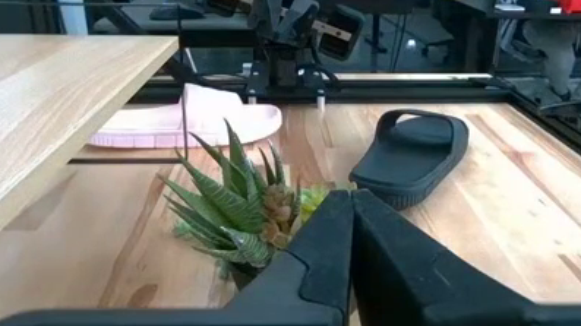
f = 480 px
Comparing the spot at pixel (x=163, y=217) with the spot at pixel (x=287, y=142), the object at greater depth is the spot at pixel (x=287, y=142).
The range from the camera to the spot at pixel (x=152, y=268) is 0.389 metres.
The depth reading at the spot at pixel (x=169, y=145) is 0.615 metres.
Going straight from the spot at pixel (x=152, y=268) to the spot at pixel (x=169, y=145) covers 0.254 metres.
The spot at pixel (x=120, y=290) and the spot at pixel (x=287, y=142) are 0.316 metres apart.
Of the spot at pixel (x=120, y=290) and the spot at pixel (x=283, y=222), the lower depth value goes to the spot at pixel (x=283, y=222).
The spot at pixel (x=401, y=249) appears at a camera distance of 0.075 metres.
